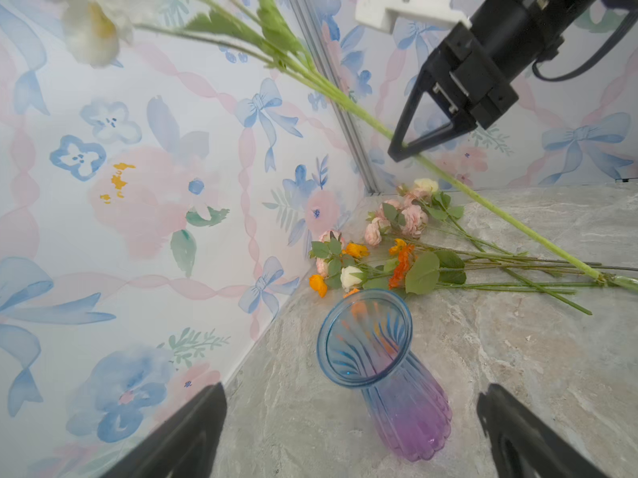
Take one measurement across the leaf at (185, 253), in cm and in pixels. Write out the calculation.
True span: about 8.2 cm
Opposite edges: (179, 231), (191, 272)
Span in the image = sqrt((191 - 179)^2 + (272 - 231)^2) = 43 px
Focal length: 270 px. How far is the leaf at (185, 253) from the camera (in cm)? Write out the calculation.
Depth = focal length * true span / span in the image = 270 * 8.2 / 43 = 51.5 cm
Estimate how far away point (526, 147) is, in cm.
64.9
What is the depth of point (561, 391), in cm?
34.6
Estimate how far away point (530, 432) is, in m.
0.070
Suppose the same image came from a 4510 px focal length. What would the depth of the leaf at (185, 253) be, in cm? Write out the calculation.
Depth = focal length * true span / span in the image = 4510 * 8.2 / 43 = 860.0 cm
